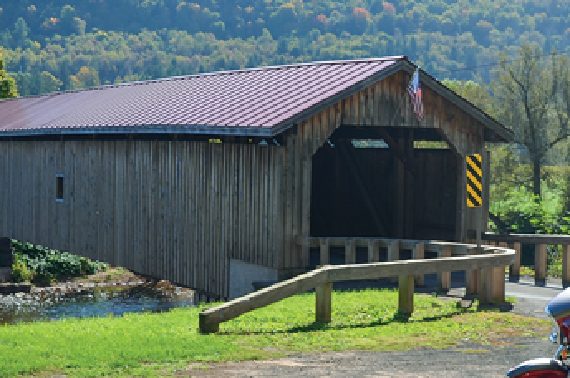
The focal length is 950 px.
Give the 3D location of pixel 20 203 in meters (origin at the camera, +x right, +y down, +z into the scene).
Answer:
(-6.41, 0.34, 23.18)

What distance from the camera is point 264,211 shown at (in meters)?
14.5

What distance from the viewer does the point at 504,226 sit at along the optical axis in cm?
3715

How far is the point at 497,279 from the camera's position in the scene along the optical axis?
12561 mm

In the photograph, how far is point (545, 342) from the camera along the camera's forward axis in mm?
10156

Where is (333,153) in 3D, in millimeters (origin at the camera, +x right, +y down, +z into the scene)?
(1049, -759, 20132)

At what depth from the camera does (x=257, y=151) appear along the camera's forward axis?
1465cm

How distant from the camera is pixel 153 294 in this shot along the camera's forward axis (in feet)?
107

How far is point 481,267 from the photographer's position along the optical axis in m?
12.4

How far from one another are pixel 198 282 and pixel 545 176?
105 feet

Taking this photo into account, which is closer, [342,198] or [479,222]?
[479,222]

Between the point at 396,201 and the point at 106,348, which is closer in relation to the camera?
the point at 106,348

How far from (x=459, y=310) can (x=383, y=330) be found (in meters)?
1.90

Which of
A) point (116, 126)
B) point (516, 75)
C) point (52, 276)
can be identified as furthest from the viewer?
point (516, 75)

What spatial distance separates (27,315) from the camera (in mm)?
28871

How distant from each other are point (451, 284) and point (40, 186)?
33.3 ft

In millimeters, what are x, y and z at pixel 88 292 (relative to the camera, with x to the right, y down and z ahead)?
(-6989, 3694, 33975)

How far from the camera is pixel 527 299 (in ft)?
45.6

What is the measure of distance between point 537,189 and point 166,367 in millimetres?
36775

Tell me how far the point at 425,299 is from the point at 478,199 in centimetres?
374

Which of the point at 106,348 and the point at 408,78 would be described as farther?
the point at 408,78

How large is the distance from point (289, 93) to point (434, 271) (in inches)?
187

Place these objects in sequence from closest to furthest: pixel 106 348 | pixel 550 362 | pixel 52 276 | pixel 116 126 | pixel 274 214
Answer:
1. pixel 550 362
2. pixel 106 348
3. pixel 274 214
4. pixel 116 126
5. pixel 52 276
